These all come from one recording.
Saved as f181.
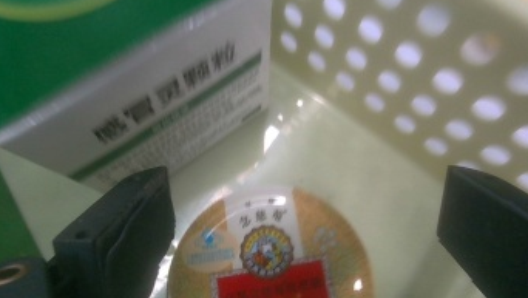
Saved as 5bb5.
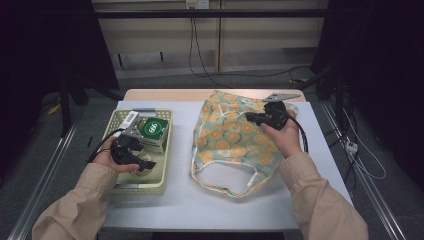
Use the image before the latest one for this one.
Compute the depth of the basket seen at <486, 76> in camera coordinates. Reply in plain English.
Roughly 9.7 centimetres.
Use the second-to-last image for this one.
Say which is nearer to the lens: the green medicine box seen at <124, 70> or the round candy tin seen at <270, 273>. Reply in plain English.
The green medicine box is closest.
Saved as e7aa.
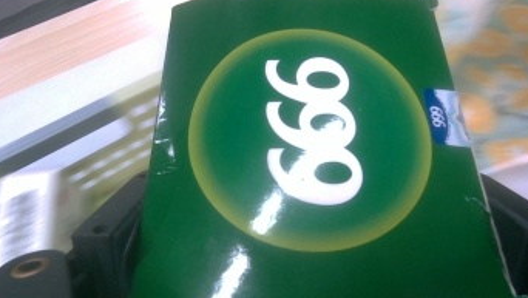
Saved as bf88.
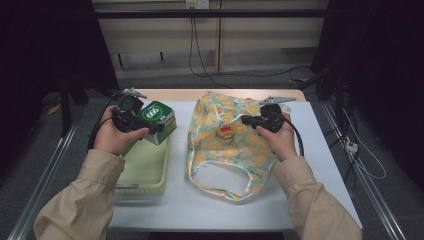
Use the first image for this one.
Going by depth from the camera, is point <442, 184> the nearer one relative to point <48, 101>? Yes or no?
No
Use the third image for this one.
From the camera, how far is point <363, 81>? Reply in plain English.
It's about 7.6 centimetres away.
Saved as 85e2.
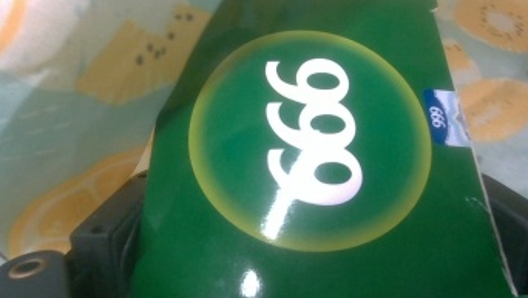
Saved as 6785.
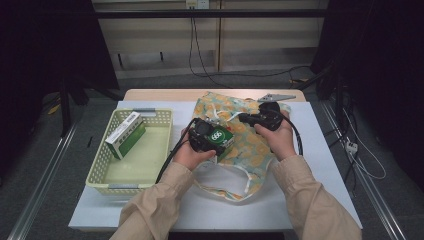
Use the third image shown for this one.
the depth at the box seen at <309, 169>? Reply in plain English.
Around 6.9 centimetres.
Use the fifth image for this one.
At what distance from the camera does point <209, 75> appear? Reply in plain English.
It's 7.7 centimetres away.
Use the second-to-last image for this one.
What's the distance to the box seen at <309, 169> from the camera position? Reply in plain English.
Its depth is about 6.7 centimetres.
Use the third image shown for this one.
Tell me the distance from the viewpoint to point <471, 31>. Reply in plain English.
35.1 centimetres from the camera.
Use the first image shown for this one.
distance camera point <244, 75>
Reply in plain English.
Its depth is about 12.2 centimetres.
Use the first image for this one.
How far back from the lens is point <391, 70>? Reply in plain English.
Approximately 12.1 centimetres.
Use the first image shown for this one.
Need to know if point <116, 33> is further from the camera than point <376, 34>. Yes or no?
No
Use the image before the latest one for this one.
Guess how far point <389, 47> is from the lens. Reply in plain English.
7.9 centimetres, roughly.
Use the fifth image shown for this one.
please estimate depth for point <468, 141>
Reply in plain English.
7.2 centimetres.
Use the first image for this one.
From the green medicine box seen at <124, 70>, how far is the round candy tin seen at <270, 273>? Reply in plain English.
About 7.6 centimetres apart.
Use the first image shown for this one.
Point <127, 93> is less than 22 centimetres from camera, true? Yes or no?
Yes
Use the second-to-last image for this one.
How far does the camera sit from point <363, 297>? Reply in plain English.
Roughly 5.9 centimetres from the viewpoint.
